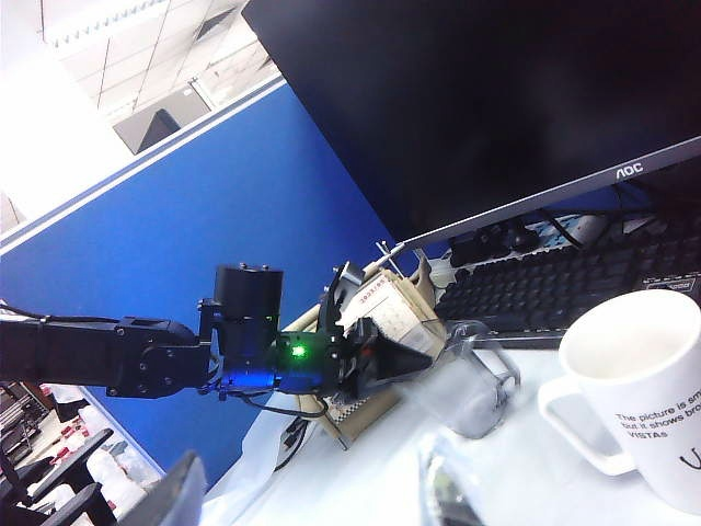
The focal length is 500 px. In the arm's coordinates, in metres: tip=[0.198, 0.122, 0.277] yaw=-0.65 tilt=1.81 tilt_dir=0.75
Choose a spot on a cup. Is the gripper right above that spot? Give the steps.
Cup: pixel (631, 353)
Spot straight below the gripper: below the picture
Gap right in the picture ≈ 0.113 m
Gap up in the picture ≈ 0.229 m
Picture right, in the arm's axes = (cos(yaw), sin(yaw)) = (cos(-0.65), sin(-0.65)) = (0.796, -0.605)
Picture up, in the arm's axes = (-sin(yaw), cos(yaw)) = (0.605, 0.796)
Move = gap right × picture right + gap up × picture up = 0.113 × (0.796, -0.605) + 0.229 × (0.605, 0.796) = (0.228, 0.114) m
Target = tip + move = (0.198, 0.122) + (0.228, 0.114) = (0.426, 0.236) m
Distance to move = √(0.228² + 0.114²) = 0.255 m
Lined up (within 0.02 m)? 0.255 ≥ 0.02, so no
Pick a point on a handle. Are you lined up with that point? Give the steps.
Handle: pixel (611, 465)
Spot straight below the gripper: below the picture
Gap right in the picture ≈ 0.064 m
Gap up in the picture ≈ 0.235 m
Picture right, in the arm's axes = (cos(yaw), sin(yaw)) = (cos(-0.65), sin(-0.65)) = (0.796, -0.605)
Picture up, in the arm's axes = (-sin(yaw), cos(yaw)) = (0.605, 0.796)
Move = gap right × picture right + gap up × picture up = 0.064 × (0.796, -0.605) + 0.235 × (0.605, 0.796) = (0.193, 0.148) m
Target = tip + move = (0.198, 0.122) + (0.193, 0.148) = (0.391, 0.270) m
Distance to move = √(0.193² + 0.148²) = 0.243 m
Lined up (within 0.02 m)? 0.243 ≥ 0.02, so no
